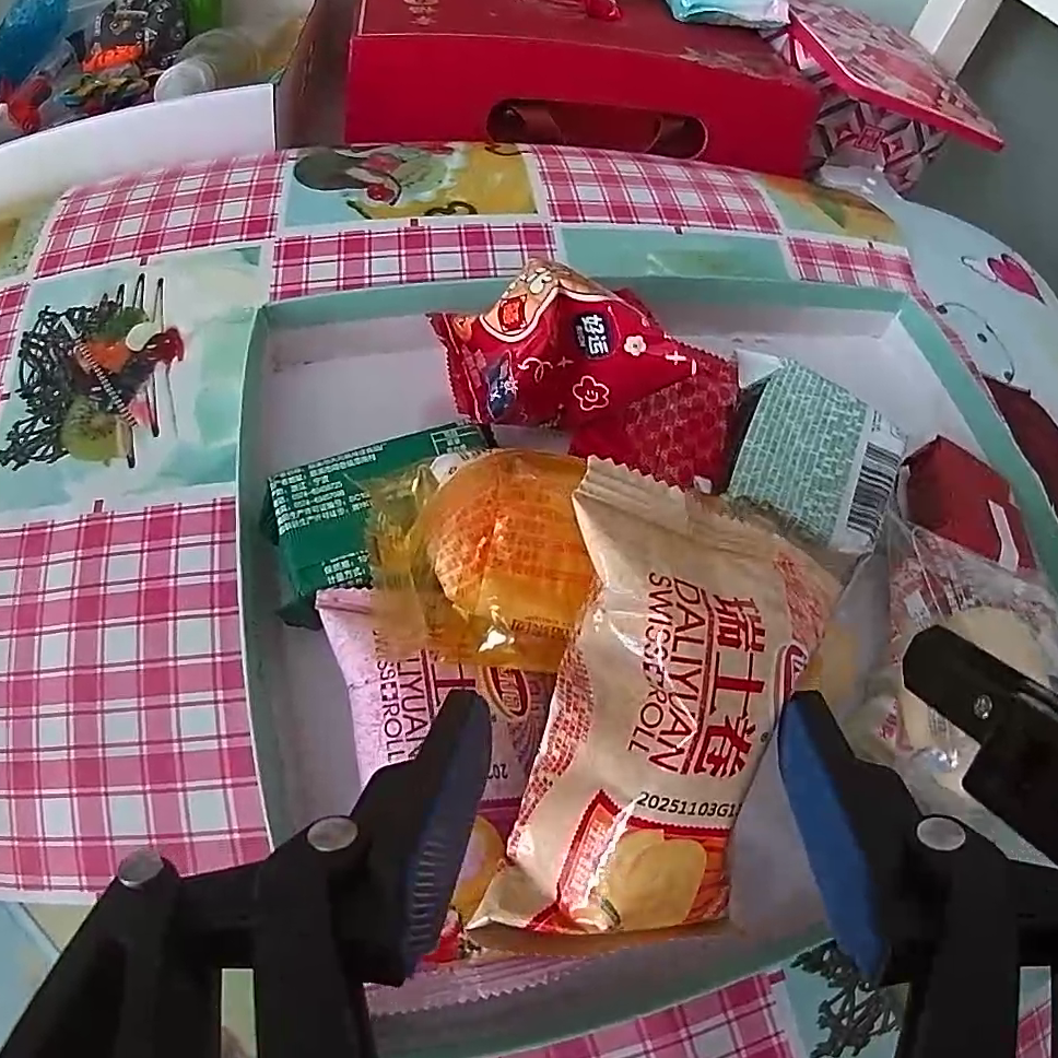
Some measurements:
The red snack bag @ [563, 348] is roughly 6.2 cm across.
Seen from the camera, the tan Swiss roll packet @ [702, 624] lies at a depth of 11.2 cm.
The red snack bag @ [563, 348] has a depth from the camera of 19.6 cm.
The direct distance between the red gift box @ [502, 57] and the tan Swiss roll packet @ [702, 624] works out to 38.4 cm.
